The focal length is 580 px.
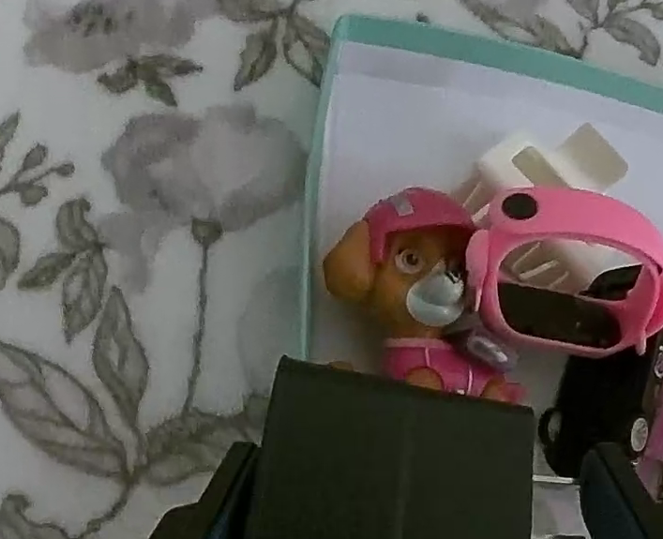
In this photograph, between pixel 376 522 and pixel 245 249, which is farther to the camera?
pixel 245 249

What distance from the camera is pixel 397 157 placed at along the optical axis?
19.3 cm

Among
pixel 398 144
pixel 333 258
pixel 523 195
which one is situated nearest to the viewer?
pixel 523 195

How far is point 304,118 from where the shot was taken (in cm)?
19.6

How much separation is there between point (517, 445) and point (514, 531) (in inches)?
0.64

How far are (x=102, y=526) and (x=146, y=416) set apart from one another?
0.036 metres

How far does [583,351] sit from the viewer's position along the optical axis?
154 millimetres

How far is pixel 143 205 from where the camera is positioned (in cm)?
17.8

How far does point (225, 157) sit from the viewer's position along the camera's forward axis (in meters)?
0.187

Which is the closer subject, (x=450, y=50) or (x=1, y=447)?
(x=1, y=447)

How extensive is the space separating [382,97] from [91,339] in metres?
0.126

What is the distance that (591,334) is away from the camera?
154 millimetres

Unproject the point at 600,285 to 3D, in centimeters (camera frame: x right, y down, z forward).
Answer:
(8.2, 0.4, 16.3)

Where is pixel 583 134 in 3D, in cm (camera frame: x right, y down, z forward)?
(8.2, -4.6, 17.3)

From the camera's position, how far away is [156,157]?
18.3cm

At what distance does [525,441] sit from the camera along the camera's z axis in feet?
0.329

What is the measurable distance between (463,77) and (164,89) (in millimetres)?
107

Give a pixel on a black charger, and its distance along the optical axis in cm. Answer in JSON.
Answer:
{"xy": [391, 486], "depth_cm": 9.6}

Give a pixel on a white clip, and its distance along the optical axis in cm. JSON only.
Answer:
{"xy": [544, 168], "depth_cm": 17.5}
